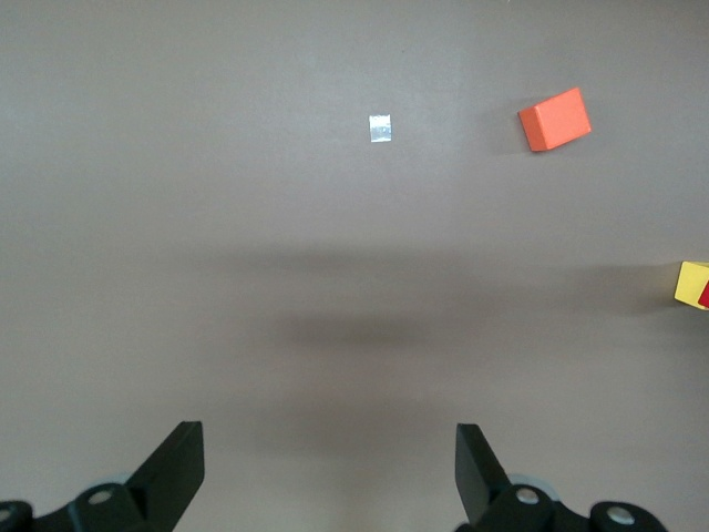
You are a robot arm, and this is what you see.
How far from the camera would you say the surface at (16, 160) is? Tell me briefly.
Depth: 51.4 cm.
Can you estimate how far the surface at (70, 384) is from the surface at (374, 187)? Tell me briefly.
Around 49.0 cm.
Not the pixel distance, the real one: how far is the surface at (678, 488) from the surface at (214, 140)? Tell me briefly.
Estimated: 78.7 cm.
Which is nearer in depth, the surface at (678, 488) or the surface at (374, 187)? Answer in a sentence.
The surface at (374, 187) is closer.
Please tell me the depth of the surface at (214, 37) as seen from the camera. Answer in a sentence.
It's 48.0 cm away.
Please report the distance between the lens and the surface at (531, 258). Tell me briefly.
53.5 cm from the camera.
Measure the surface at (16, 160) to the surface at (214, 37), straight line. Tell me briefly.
Just about 28.4 cm.
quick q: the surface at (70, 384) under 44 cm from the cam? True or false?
false
